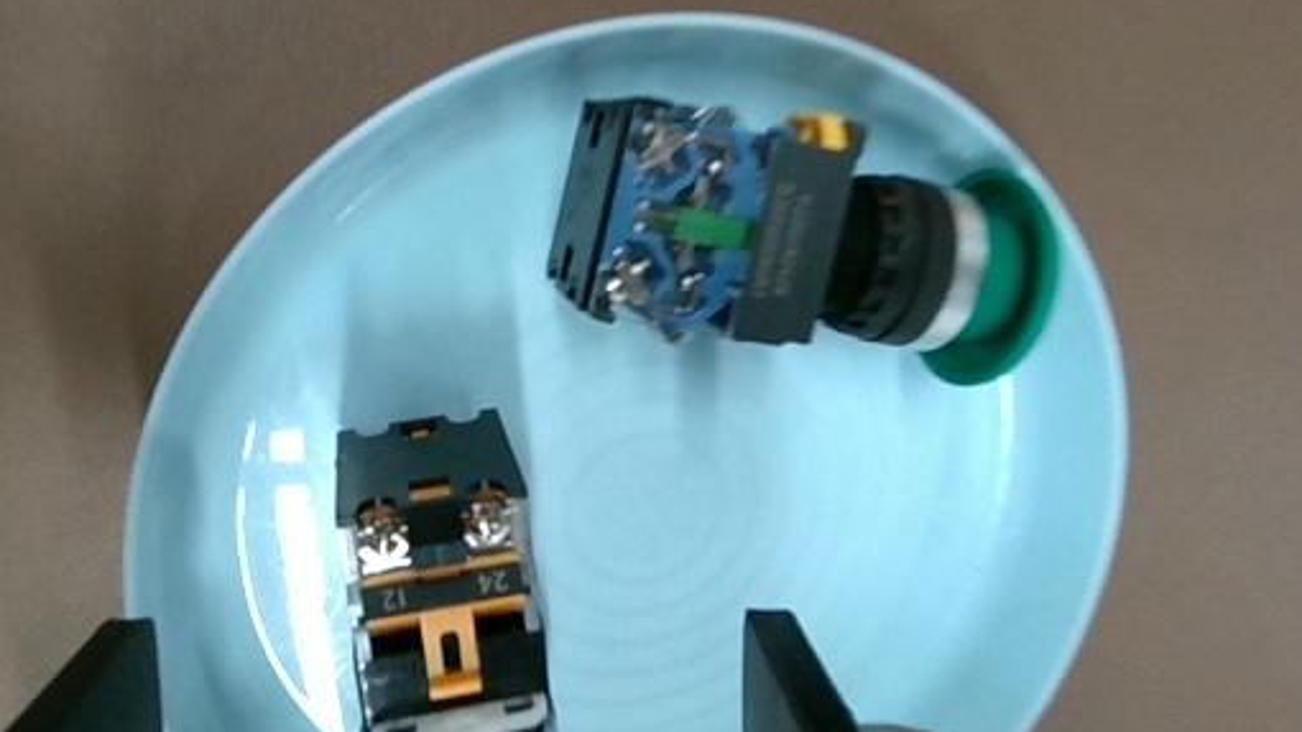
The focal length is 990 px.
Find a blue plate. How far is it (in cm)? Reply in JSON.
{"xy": [710, 478], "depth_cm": 19.6}
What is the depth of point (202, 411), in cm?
16.5
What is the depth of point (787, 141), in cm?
15.1
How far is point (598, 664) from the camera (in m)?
0.20
